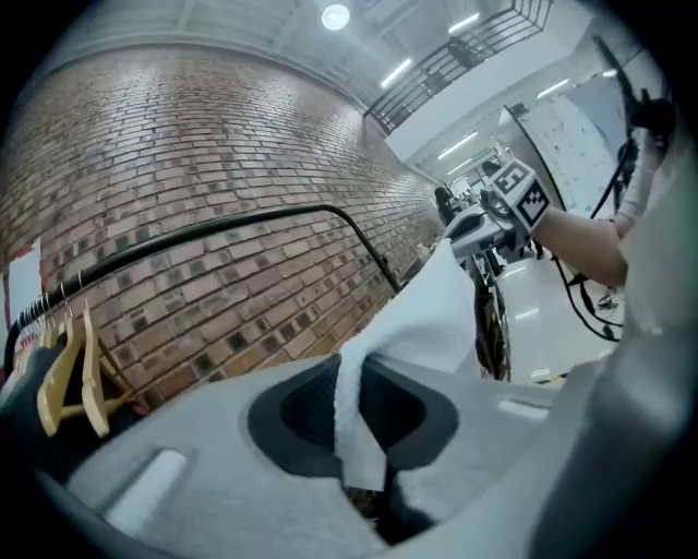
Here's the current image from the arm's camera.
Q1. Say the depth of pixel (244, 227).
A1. Around 20.7 in.

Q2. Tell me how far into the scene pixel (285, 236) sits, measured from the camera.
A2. Around 24.7 in.

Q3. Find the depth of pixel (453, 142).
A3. Around 109.3 in.

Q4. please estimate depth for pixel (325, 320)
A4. Around 24.4 in.

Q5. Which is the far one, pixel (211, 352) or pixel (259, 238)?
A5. Pixel (259, 238).

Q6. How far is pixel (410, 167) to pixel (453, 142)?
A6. Around 51.2 in.

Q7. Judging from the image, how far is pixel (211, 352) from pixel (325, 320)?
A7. Around 15.6 in.

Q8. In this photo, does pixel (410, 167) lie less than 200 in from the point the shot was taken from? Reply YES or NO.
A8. YES.

